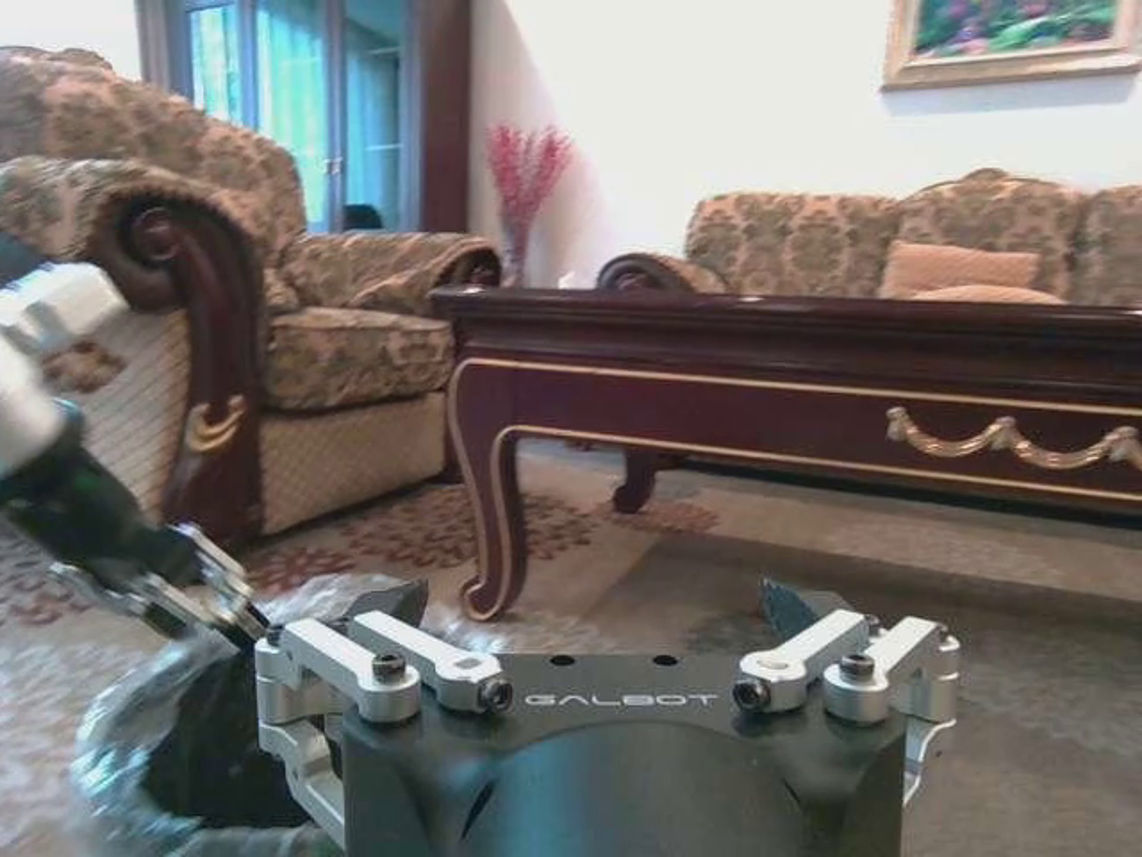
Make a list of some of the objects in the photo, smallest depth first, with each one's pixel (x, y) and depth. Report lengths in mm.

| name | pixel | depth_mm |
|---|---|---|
| patterned rug | [1046, 757] | 801 |
| brown floral sofa | [264, 374] | 1249 |
| brown floral sofa | [1087, 249] | 2215 |
| pink pillow | [912, 268] | 2336 |
| framed painting | [932, 43] | 2552 |
| pink flower bouquet | [525, 168] | 3131 |
| glass vase | [514, 238] | 3143 |

